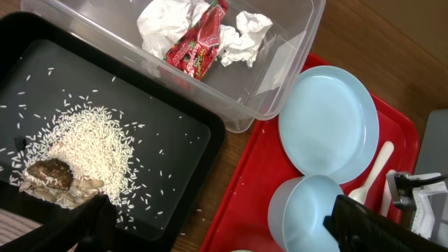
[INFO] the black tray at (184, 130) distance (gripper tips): 8.7 inches.
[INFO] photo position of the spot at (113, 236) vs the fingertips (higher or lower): Lower.
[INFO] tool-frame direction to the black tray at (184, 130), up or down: Down.
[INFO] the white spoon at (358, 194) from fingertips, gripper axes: 8.5 inches to the right, 7.3 inches down and 8.1 inches forward.
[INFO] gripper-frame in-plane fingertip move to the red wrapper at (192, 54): 1.7 inches to the left and 1.0 inches up.
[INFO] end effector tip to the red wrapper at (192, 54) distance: 9.6 inches.
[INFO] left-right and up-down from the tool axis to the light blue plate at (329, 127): 6.7 inches to the right and 3.6 inches down.
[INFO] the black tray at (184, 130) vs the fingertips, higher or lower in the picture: Higher.
